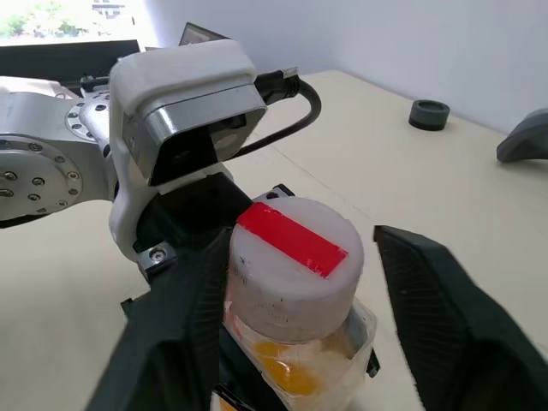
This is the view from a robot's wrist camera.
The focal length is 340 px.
> Depth of the spot at pixel (241, 50) from the viewer? A rough figure will do.
Around 11 cm
> I need to know which of the spot at pixel (73, 189) and the spot at pixel (211, 71) is farther from the camera.
The spot at pixel (73, 189)
> Depth check: is the spot at pixel (153, 127) in front of the spot at pixel (199, 27) from the camera's point of view? Yes or no?
Yes
> Looking at this photo, what's the depth of the spot at pixel (85, 381)? A rough figure will do.
Around 23 cm
